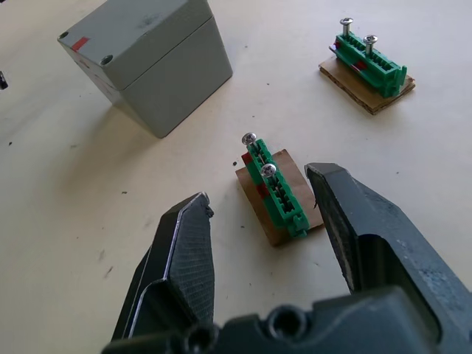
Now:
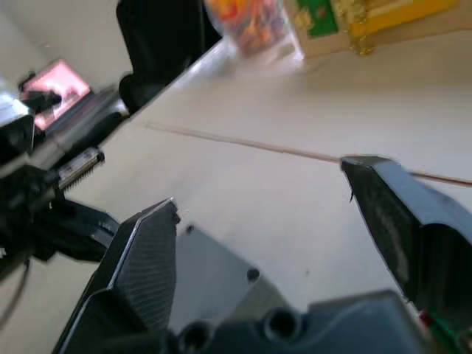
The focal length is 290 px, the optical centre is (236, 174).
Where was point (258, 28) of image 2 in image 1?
out of view
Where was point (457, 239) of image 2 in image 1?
on the gripper
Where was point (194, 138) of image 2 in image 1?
out of view
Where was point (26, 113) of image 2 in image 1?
out of view
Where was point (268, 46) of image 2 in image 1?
out of view
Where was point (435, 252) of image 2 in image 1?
on the gripper
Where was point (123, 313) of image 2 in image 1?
on the gripper
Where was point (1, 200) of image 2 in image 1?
out of view
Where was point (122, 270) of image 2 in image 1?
on the gripper
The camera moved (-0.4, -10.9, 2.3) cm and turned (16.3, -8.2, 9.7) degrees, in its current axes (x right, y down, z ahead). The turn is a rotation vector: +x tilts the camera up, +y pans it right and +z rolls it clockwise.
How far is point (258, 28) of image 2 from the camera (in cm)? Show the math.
Same point in image 1: out of view, so can't triangulate
Depth by eye ~ 48.7 cm
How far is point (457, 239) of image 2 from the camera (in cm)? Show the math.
Same point in image 1: it moves with the camera, so can't triangulate
Depth by eye ~ 5.8 cm
